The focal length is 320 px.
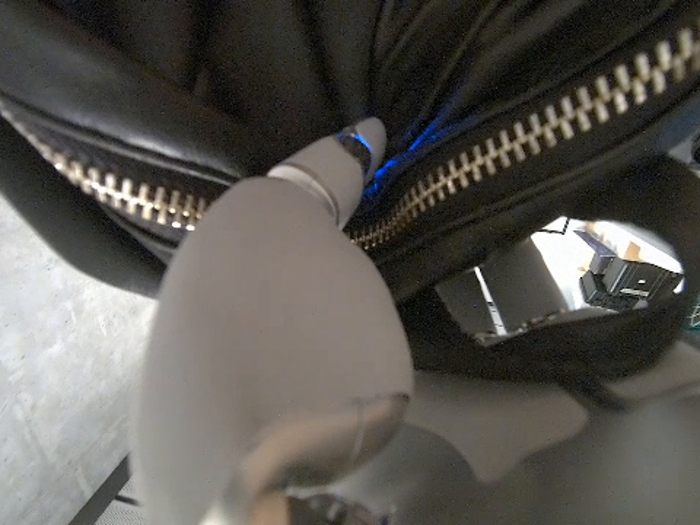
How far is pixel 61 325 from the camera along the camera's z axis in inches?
39.41

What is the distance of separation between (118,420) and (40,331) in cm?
49.6

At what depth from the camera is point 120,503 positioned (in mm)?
1157

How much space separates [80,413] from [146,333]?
32.8 centimetres

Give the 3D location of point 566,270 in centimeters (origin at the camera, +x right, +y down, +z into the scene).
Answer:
(158.2, 5.9, 234.4)

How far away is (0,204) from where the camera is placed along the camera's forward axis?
82.4cm

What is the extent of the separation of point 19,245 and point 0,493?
25.09 inches

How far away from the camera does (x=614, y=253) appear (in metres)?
1.916

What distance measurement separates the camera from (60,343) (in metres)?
1.002

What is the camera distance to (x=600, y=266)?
2020 mm

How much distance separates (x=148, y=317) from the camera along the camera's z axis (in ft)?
4.379

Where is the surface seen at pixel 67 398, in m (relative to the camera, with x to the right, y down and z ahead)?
(-0.918, 0.410, 1.042)

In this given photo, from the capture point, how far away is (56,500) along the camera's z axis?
104.0 centimetres

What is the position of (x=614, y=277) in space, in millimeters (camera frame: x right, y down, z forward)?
(1552, 86, 1877)

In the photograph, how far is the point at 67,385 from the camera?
1.037 m
